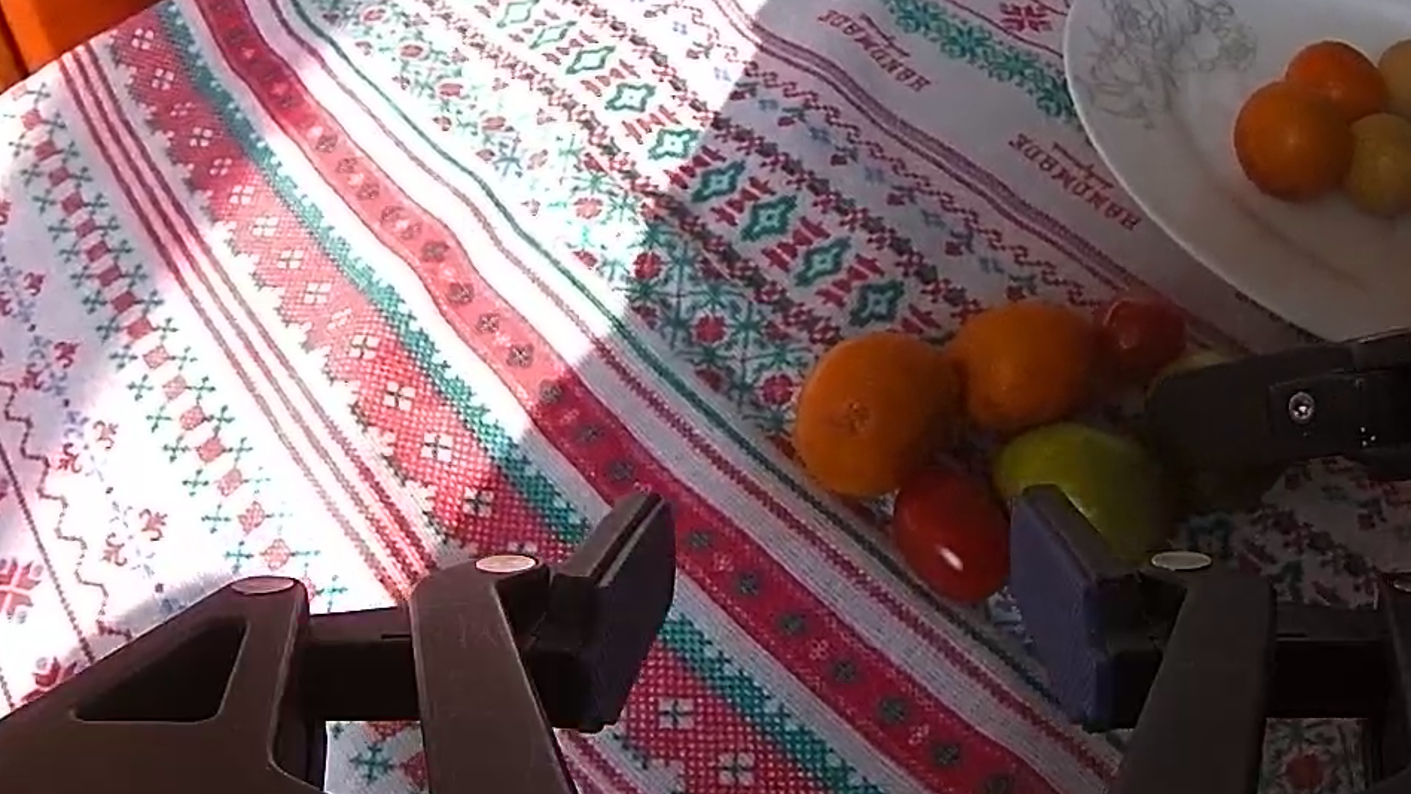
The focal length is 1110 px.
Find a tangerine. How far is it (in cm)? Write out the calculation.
Position in the image: (881, 398)
Opposite edges: (838, 493), (908, 337)
Size in pixels = sqrt((908 - 838)**2 + (493 - 337)**2) = 171 px
Real size ~ 3.1 cm
Depth = focal length * real size / size in pixels = 1110 * 3.1 / 171 = 20.1 cm
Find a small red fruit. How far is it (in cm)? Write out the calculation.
Position in the image: (947, 519)
Opposite edges: (950, 468), (950, 599)
Size in pixels = 599 - 468 = 131 px
Real size ~ 2.4 cm
Depth = focal length * real size / size in pixels = 1110 * 2.4 / 131 = 20.3 cm
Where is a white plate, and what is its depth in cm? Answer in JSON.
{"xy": [1179, 27], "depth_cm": 32.0}
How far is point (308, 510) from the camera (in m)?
0.196
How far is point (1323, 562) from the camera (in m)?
0.204
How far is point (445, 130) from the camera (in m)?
0.273
